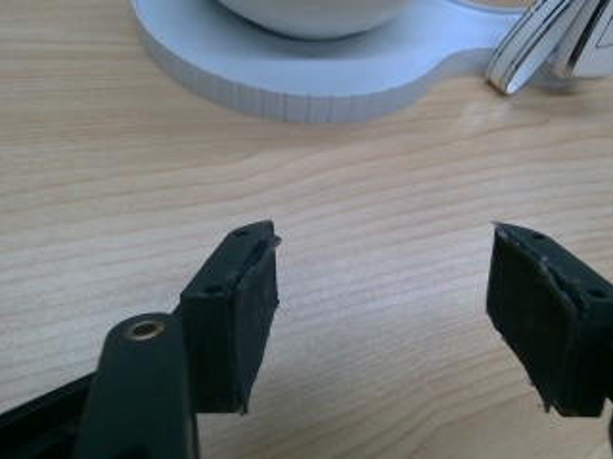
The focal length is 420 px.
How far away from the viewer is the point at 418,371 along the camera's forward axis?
5.21 inches

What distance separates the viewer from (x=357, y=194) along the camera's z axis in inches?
6.75

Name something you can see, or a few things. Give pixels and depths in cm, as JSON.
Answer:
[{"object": "key fob", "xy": [596, 29], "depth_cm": 18.9}]

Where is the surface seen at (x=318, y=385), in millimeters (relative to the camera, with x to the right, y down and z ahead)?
(4, 48, 128)

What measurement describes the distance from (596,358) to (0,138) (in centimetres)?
20.4

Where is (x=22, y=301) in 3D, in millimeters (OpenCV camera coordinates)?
(-87, 22, 135)

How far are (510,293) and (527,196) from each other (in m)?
0.113

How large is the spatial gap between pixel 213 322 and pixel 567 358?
2.40 inches

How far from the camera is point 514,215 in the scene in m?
0.173

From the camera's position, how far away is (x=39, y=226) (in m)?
0.150

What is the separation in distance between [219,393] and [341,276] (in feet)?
0.267

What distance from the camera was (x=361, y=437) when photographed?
0.121 meters

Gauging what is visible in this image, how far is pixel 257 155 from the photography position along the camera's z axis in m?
0.178

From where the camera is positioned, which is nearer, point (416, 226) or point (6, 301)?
point (6, 301)

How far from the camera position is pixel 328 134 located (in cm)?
18.9

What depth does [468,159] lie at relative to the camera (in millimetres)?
190

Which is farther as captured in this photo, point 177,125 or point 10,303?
point 177,125

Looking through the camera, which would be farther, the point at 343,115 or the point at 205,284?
the point at 343,115
